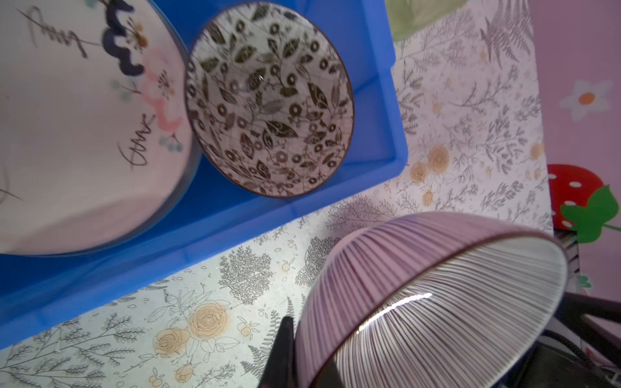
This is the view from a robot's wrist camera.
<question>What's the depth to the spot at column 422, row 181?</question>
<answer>31.2 cm</answer>
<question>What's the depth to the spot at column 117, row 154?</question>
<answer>17.1 cm</answer>
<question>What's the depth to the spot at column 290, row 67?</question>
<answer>18.2 cm</answer>
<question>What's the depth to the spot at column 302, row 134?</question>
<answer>20.0 cm</answer>
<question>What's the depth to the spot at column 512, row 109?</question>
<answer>35.7 cm</answer>
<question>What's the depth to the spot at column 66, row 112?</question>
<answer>16.1 cm</answer>
